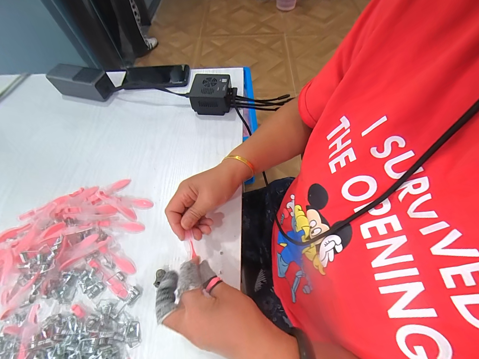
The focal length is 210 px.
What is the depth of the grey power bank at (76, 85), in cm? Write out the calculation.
Edges: (45, 75), (115, 88)
Actual size ≈ 16.9 cm
Size in pixels = √((115 − 45)² + (88 − 75)²) = 71 px
Distance = focal length × actual size / size in pixels = 210 × 16.9 / 71 = 50.0 cm
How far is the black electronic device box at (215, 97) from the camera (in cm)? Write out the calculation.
Edges: (188, 94), (236, 94)
Actual size ≈ 10.5 cm
Size in pixels = 236 − 188 = 48 px
Distance = focal length × actual size / size in pixels = 210 × 10.5 / 48 = 45.9 cm
